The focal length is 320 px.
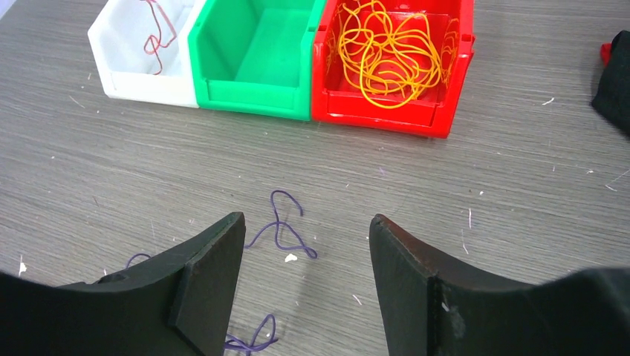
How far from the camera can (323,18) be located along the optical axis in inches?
10.72

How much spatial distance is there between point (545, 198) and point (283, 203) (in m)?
0.22

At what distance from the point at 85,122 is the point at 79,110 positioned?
0.079ft

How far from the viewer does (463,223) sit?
0.26 metres

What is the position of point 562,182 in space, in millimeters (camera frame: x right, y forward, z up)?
(207, 262, -1)

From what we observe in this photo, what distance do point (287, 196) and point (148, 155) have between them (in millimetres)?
169

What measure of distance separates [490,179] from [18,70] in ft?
2.02

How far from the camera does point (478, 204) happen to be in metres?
0.27

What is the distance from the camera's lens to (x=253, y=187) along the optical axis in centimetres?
31.2

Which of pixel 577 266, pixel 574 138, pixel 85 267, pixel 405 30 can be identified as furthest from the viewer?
pixel 405 30

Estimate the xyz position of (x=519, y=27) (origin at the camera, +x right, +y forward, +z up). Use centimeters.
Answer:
(21.5, 32.8, 16.0)

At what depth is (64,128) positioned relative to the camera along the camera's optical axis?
15.39 inches

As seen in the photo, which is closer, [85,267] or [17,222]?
[85,267]

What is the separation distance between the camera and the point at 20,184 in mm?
369

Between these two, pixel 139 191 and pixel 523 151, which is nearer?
pixel 523 151

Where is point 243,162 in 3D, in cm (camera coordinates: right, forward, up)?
(-6.8, 32.4, 1.9)

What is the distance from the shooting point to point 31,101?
0.42 m

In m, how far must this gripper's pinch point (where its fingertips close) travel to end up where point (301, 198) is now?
0.15

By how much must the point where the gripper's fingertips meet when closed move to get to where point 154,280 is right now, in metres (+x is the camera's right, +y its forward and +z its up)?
(-0.032, -0.078, -0.004)

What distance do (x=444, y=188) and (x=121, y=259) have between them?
308 mm

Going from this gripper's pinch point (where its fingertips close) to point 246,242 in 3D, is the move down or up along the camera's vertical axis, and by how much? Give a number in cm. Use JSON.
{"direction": "down", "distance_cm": 3.6}

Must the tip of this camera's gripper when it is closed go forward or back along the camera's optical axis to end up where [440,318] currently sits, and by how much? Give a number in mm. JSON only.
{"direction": "back", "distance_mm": 81}

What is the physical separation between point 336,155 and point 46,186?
1.085 feet

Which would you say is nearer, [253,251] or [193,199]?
[253,251]

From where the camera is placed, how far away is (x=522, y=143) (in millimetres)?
280

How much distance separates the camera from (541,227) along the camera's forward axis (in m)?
0.25

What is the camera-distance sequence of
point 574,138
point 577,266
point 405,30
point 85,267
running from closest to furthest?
point 577,266, point 574,138, point 85,267, point 405,30
